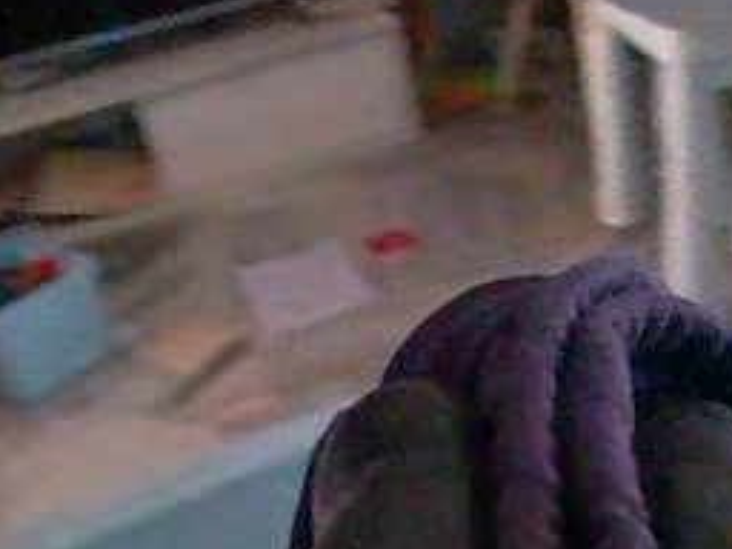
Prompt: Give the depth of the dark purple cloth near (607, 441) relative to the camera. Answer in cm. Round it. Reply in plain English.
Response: The z-distance from the camera to the dark purple cloth near (607, 441) is 7 cm.

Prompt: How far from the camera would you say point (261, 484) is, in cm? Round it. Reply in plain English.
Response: Point (261, 484) appears at a camera distance of 42 cm.

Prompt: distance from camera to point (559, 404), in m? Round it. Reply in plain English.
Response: Point (559, 404) lies at roughly 0.08 m from the camera.

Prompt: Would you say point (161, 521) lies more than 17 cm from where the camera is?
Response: yes

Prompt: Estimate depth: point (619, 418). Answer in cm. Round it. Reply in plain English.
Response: The estimated depth of point (619, 418) from the camera is 8 cm.

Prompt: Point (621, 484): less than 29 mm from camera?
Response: no

